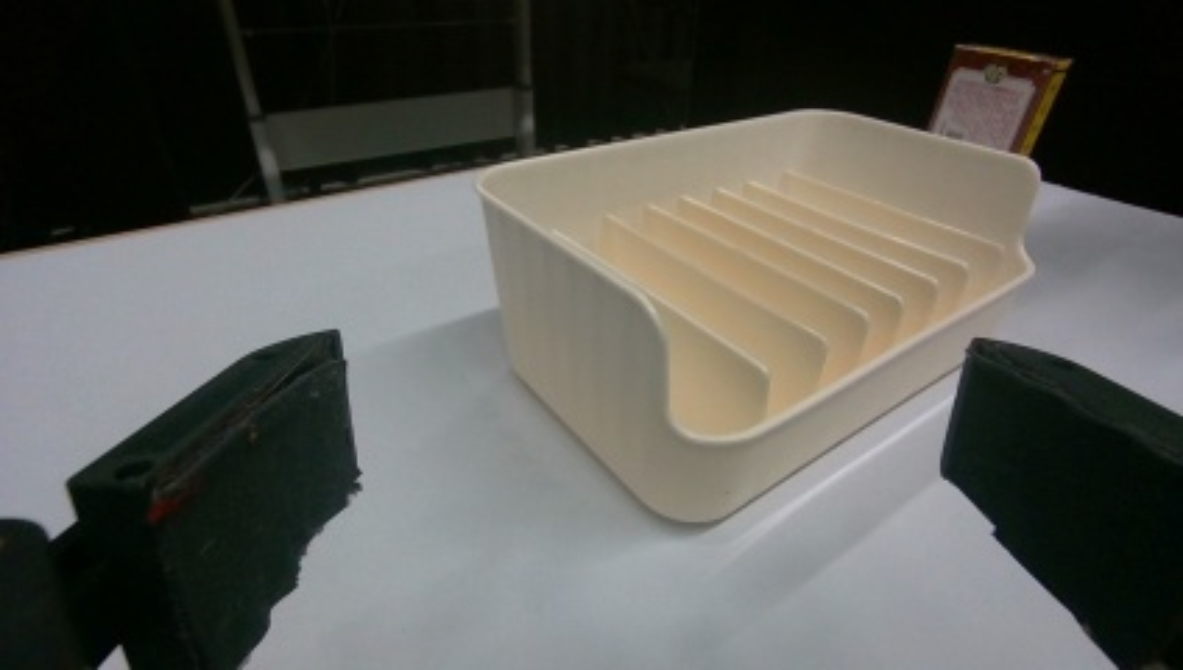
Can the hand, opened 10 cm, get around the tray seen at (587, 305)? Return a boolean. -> false
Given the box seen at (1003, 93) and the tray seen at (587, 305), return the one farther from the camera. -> the box
